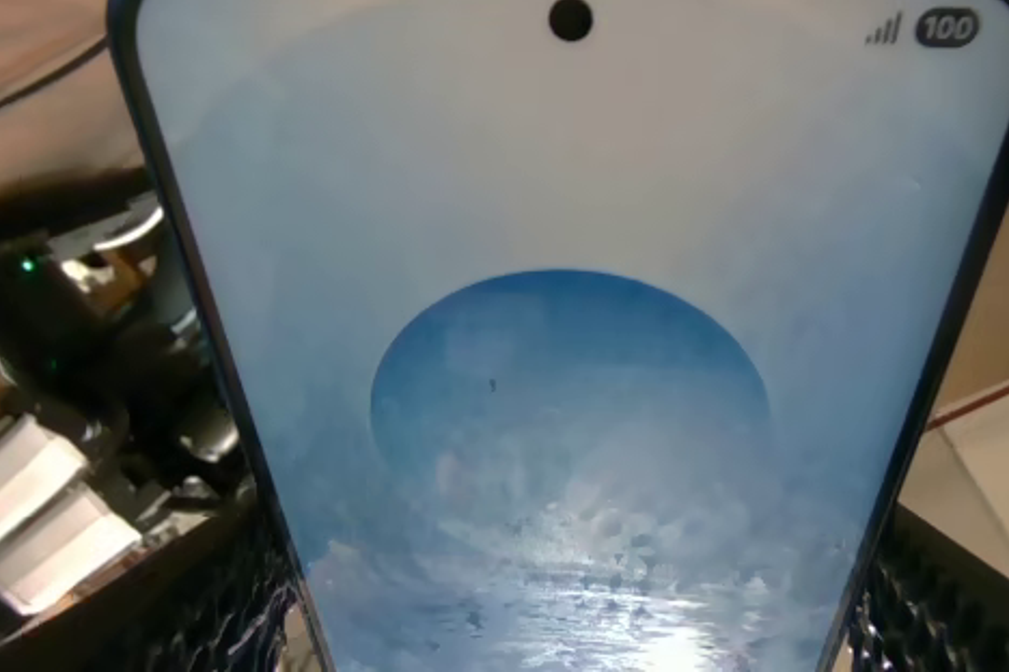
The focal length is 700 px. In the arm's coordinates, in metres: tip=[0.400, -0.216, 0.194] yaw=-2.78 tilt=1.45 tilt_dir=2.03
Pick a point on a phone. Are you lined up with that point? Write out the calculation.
Phone: pixel (574, 330)
Going straight down, the gripper lands at: (572, 532)
Offset right in the image ~ 0.022 m
Offset up in the image ~ 0.012 m
Image right, in the arm's axes = (cos(yaw), sin(yaw)) = (cos(-2.78), sin(-2.78)) = (-0.935, -0.354)
Image up, in the arm's axes = (-sin(yaw), cos(yaw)) = (0.354, -0.935)
Move = offset right * image right + offset up * image up = 0.022 * (-0.935, -0.354) + 0.012 * (0.354, -0.935) = (-0.016, -0.019) m
New position = tip + move = (0.400, -0.216) + (-0.016, -0.019) = (0.384, -0.235) m
Length of the move = sqrt((-0.016)**2 + (-0.019)**2) = 0.025 m
Lined up (within 0.02 m)? 0.025 >= 0.02, so no
